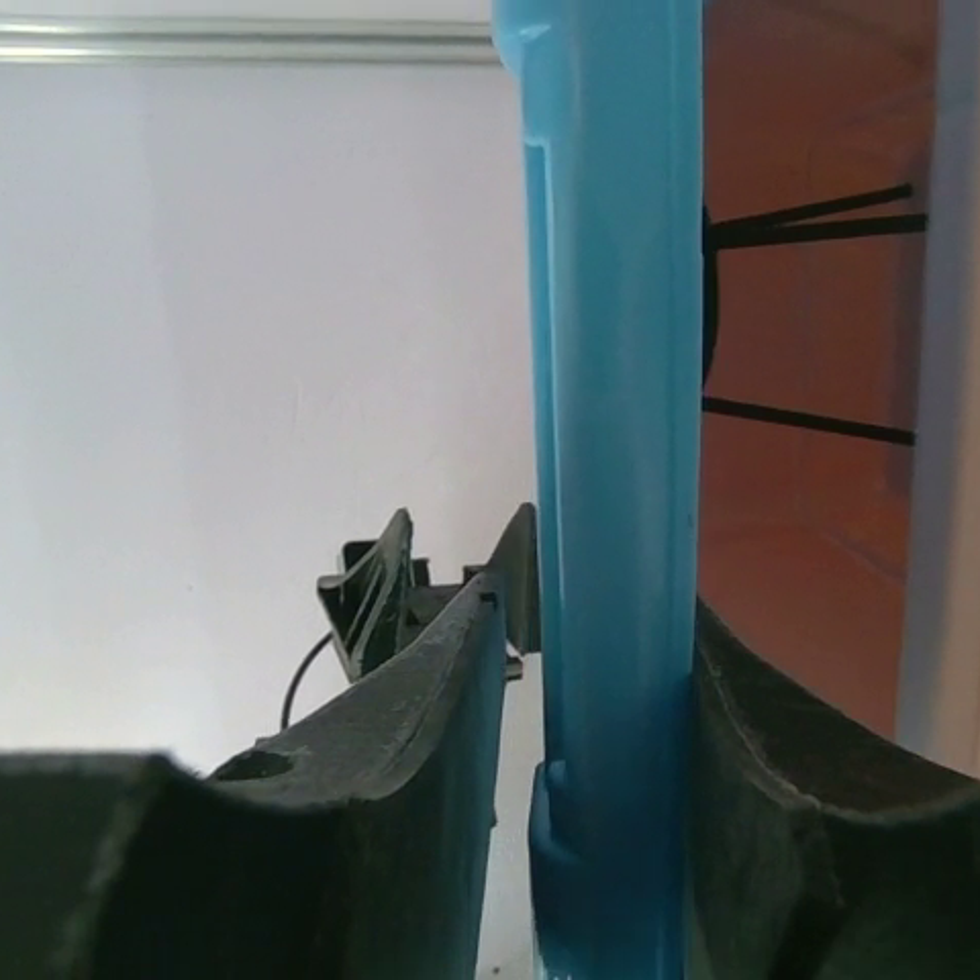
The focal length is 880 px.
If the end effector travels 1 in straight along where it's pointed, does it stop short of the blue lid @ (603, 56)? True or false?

False

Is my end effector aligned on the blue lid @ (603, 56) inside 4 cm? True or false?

False

